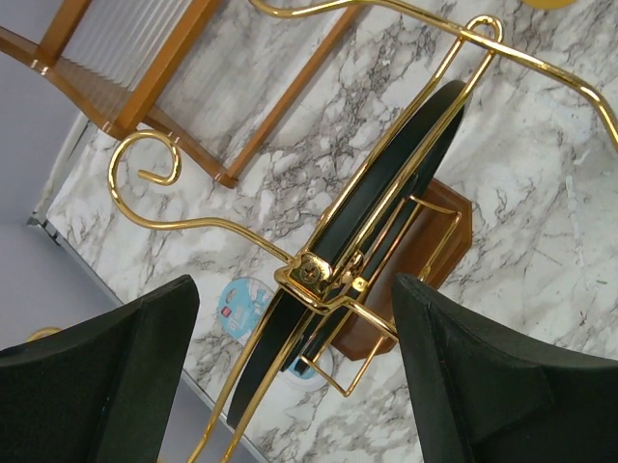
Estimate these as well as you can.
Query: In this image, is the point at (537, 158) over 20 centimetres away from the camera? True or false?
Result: true
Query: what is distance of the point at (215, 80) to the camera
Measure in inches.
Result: ~19 inches
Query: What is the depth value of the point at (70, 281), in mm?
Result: ~573 millimetres
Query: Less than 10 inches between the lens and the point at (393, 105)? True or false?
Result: false
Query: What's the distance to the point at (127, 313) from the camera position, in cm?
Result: ~10 centimetres
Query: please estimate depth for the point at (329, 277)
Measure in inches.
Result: ~6 inches
